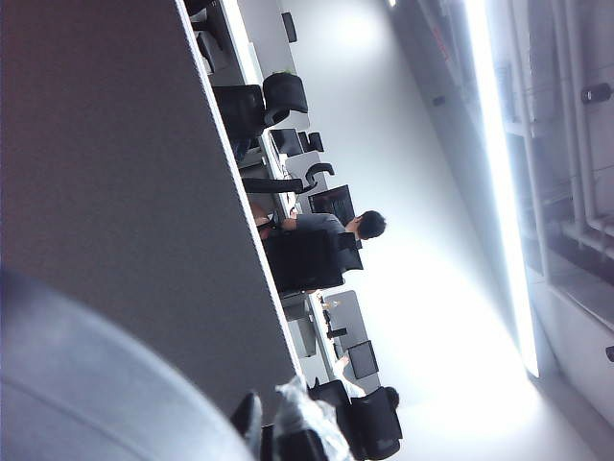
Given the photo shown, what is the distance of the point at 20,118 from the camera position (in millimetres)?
285

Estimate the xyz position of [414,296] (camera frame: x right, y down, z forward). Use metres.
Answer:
(1.069, 0.700, 4.554)

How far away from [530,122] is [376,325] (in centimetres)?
234.0

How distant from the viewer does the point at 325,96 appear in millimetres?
4777

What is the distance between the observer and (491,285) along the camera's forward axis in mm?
4618

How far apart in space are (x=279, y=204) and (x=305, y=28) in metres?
2.373

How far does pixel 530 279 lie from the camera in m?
4.244

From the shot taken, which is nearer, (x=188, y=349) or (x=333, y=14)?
(x=188, y=349)

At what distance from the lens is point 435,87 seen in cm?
484.2

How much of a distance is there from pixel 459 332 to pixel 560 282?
114.9cm

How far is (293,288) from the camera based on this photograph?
10.271 feet

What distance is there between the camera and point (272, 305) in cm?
31.9

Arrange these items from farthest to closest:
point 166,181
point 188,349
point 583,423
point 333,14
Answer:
point 333,14 > point 583,423 > point 188,349 > point 166,181

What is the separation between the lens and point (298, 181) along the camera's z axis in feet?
8.124

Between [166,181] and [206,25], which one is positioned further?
[206,25]

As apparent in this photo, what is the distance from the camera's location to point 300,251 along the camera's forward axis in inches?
117.70

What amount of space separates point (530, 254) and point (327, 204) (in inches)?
80.02

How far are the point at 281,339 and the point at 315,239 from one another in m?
2.631

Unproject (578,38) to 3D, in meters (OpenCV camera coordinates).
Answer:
(1.711, -1.221, 2.804)

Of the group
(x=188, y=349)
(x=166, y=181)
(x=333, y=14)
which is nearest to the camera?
(x=166, y=181)

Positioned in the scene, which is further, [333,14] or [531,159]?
[333,14]

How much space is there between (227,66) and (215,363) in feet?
9.989

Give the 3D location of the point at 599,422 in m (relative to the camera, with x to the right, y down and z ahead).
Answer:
(2.700, 1.816, 4.102)
